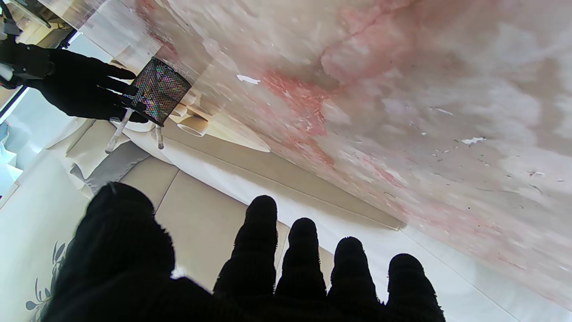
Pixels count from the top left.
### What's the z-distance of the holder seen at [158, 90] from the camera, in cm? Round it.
45 cm

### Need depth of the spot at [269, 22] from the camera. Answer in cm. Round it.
15 cm

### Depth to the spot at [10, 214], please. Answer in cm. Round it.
75 cm

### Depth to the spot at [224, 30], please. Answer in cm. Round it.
20 cm

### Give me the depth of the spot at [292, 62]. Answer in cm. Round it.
18 cm

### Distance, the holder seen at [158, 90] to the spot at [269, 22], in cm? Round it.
38 cm

